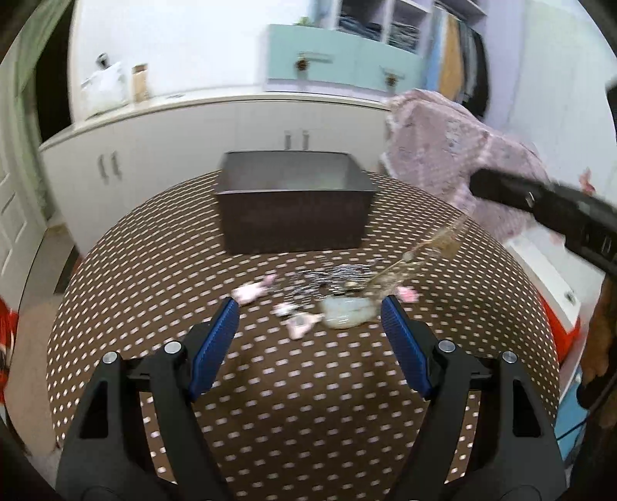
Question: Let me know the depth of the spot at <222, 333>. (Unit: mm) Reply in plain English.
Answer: About 89 millimetres.

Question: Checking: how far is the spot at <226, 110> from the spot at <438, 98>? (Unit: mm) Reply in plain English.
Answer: Roughly 865 millimetres.

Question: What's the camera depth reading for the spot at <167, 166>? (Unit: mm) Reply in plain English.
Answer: Roughly 732 millimetres from the viewpoint.

